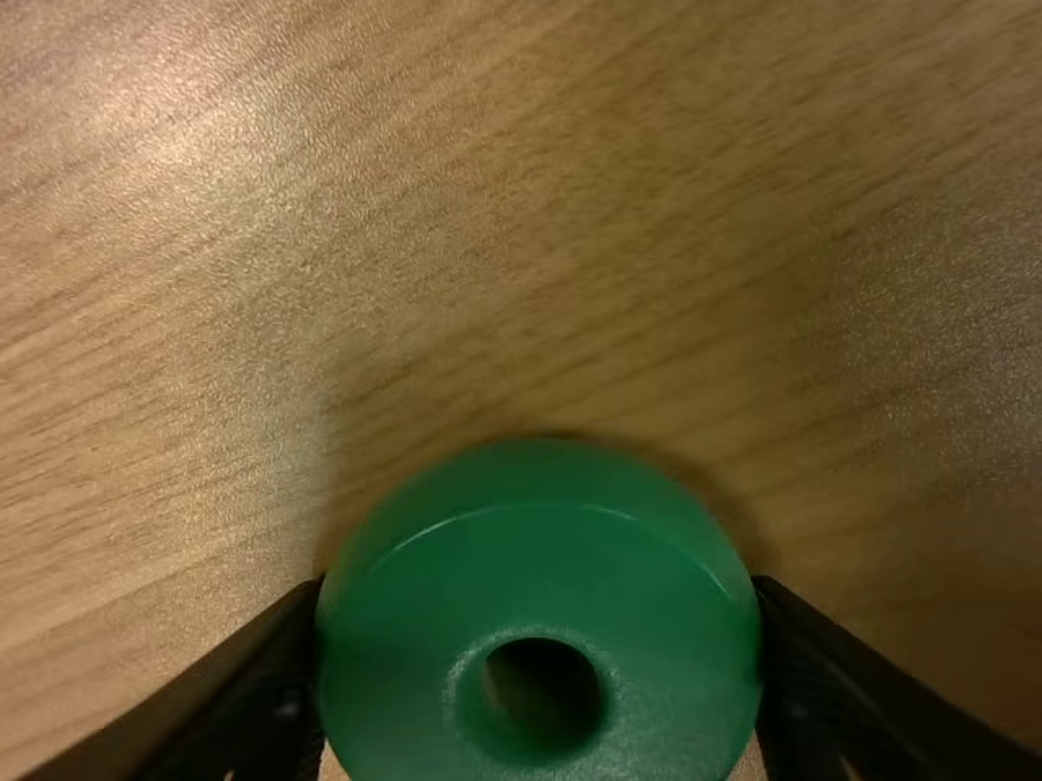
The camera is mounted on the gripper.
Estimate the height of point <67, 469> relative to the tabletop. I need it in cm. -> 0.0 cm.
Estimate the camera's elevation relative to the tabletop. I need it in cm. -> 8.2 cm.
